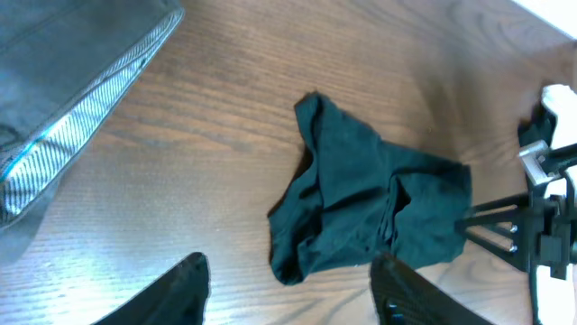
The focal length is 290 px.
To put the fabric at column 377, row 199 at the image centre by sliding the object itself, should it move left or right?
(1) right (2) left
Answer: 2
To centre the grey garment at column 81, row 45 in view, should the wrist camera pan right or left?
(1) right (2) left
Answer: 2
